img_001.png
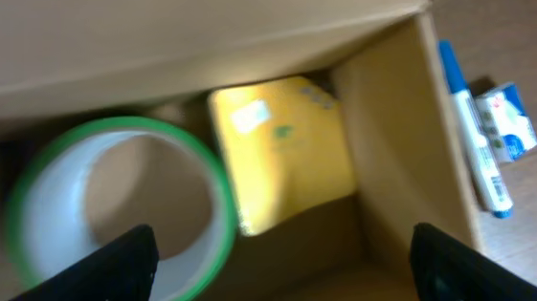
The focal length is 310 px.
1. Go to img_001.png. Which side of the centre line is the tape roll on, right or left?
left
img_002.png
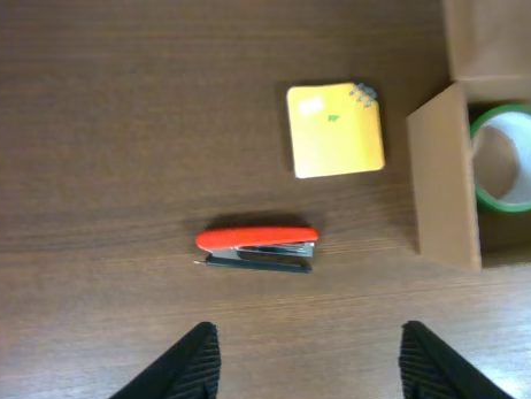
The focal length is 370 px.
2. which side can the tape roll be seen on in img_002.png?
right
